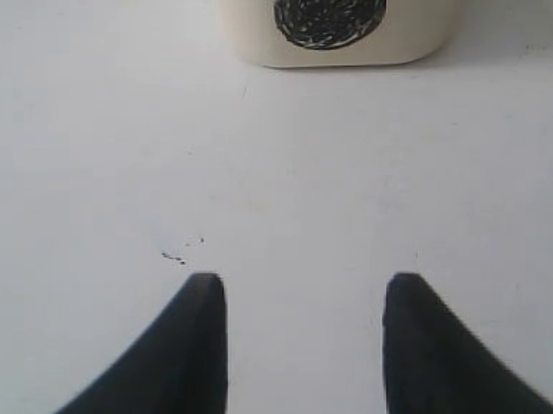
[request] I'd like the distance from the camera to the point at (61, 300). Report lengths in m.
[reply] It's about 0.293 m away.
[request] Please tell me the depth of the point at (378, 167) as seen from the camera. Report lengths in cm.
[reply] About 34.6 cm.
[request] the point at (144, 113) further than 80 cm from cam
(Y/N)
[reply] N
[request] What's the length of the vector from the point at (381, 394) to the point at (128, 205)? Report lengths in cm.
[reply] I'd say 15.1 cm.
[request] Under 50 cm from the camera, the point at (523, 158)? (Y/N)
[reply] Y
